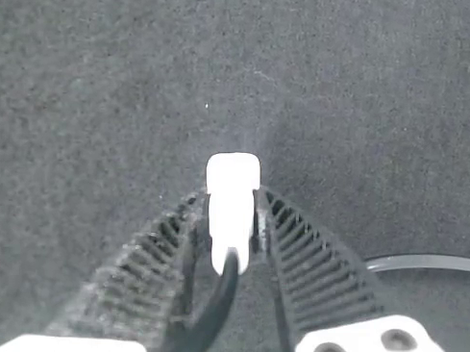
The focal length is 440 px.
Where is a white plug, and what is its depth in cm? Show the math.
Pixel: (233, 185)
Edges: (209, 213), (253, 213)
Size in the image = 253 - 209 = 44 px
Actual size ≈ 1.2 cm
Distance from the camera = focal length · actual size / size in the image = 440 · 1.2 / 44 = 12.0 cm
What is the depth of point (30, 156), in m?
0.154
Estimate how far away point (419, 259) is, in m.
0.169
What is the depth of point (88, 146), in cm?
15.7
